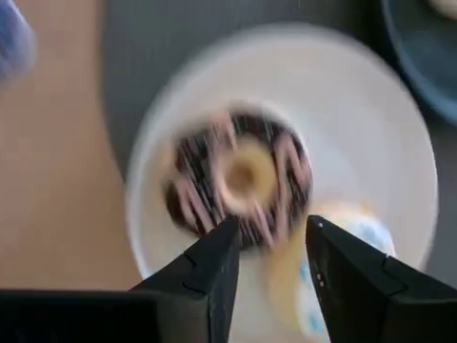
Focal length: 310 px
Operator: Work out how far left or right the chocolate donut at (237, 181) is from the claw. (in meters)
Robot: Left 0.009 meters
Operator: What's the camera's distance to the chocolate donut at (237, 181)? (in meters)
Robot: 0.156 meters
